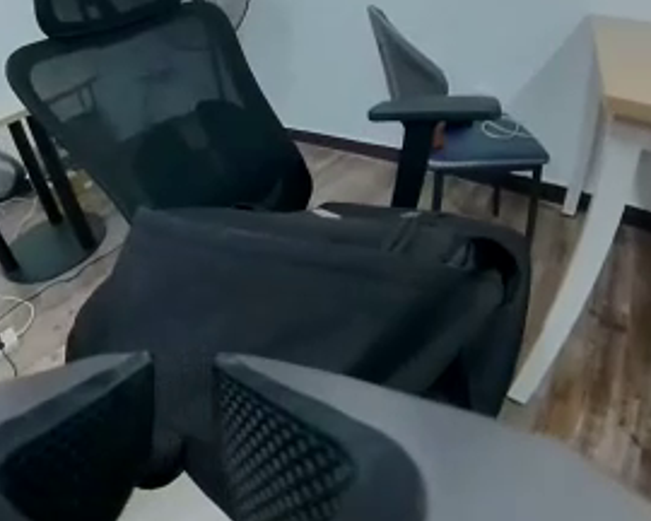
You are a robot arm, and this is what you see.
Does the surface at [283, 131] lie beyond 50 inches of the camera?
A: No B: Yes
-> A
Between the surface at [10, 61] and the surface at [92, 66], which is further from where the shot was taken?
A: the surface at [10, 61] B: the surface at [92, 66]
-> B
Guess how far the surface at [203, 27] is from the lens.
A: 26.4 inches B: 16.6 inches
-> A
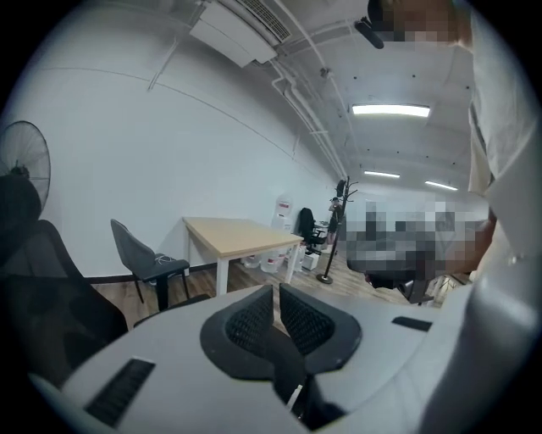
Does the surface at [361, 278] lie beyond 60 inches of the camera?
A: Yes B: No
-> A
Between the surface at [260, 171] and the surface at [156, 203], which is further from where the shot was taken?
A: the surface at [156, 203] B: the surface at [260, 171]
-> B
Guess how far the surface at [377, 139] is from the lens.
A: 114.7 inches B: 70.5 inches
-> A
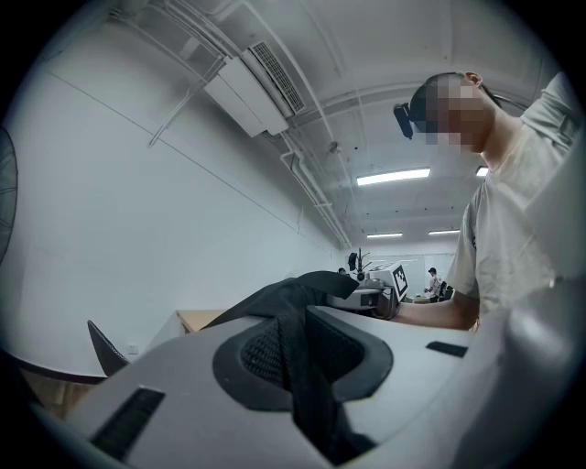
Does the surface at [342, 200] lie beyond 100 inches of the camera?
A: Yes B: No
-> A
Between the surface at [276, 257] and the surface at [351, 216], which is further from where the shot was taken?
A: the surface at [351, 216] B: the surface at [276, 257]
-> A
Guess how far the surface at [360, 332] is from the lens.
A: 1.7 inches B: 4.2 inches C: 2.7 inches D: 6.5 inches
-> C
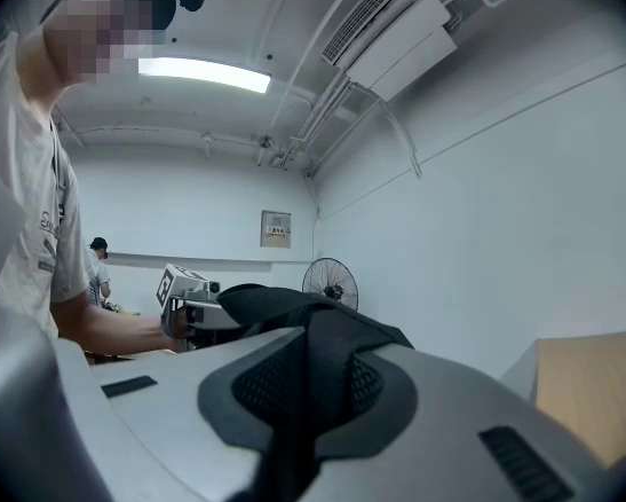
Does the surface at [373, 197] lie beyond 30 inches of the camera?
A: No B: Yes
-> B
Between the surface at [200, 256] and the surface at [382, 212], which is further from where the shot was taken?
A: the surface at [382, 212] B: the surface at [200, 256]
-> B
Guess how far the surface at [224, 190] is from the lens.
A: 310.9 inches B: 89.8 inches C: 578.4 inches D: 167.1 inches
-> B
